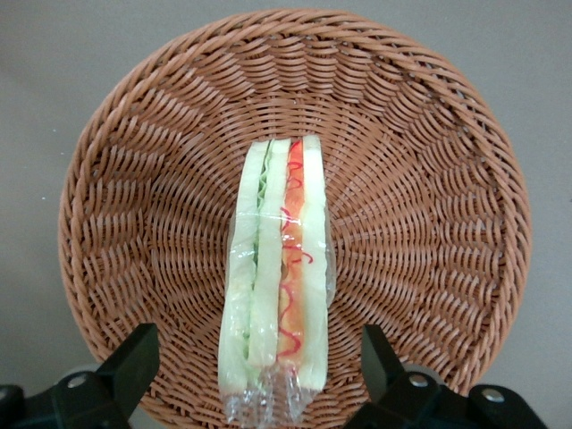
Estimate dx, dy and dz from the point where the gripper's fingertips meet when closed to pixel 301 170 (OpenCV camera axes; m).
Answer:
(0.020, -0.081, 0.039)

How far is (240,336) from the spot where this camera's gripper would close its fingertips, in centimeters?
1.2

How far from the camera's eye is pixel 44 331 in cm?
28.6

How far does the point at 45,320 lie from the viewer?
0.285 meters

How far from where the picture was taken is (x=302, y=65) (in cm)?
21.7

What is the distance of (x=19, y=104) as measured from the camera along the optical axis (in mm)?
254

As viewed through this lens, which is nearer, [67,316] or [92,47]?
[92,47]

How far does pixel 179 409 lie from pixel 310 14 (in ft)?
0.886

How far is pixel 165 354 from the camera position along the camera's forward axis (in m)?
0.256

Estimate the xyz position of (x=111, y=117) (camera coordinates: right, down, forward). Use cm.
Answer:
(-10.3, -5.9, 20.0)

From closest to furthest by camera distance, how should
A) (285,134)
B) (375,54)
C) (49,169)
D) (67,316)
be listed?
(375,54) → (285,134) → (49,169) → (67,316)

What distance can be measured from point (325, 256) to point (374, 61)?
11.7 centimetres

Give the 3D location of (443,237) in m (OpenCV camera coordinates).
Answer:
(0.113, 0.013, 0.251)

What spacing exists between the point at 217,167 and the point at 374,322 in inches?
6.51

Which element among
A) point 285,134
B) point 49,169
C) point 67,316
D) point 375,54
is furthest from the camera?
point 67,316

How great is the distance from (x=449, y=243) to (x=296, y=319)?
147 millimetres

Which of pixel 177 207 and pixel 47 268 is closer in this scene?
pixel 177 207

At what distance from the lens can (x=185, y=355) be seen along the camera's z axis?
0.262 meters

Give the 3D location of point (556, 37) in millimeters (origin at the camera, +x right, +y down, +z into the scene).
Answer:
(186, -127, 241)

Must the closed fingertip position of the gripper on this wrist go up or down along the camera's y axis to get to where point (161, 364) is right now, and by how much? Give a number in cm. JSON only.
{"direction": "down", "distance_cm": 5.4}

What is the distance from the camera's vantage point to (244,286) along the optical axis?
0.168 metres

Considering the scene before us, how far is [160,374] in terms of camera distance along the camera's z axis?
9.82 inches

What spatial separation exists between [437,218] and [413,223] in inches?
0.72

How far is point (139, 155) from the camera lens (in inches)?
9.06

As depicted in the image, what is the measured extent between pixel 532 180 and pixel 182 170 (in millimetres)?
260

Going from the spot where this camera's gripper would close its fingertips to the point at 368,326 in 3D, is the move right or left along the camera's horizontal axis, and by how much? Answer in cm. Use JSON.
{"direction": "right", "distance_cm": 4.5}

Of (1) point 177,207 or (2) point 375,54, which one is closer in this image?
(2) point 375,54
